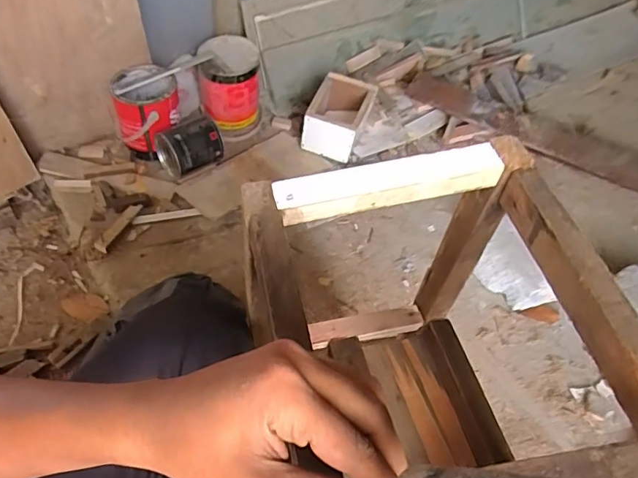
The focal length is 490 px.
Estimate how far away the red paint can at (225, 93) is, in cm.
121.2
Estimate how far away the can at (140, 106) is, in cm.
115.4
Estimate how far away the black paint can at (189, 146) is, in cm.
112.3
